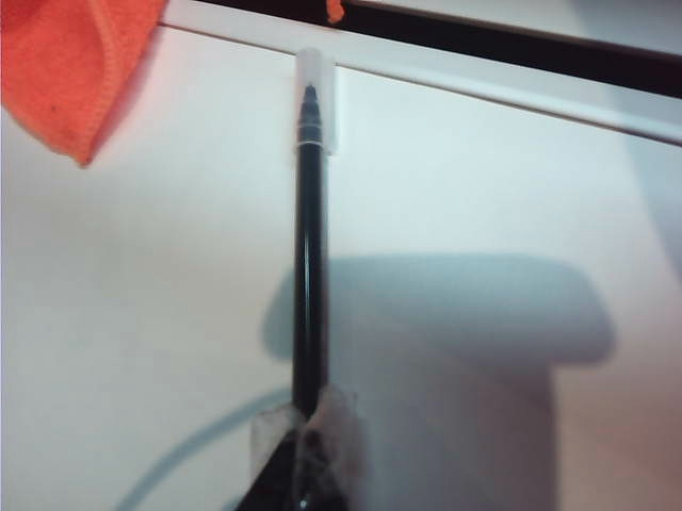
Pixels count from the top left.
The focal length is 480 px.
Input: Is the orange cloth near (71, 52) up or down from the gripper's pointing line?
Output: up
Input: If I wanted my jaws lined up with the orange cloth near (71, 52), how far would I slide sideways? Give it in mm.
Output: 98 mm to the left
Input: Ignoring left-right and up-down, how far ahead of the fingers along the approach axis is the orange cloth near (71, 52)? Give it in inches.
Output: about 5.2 in
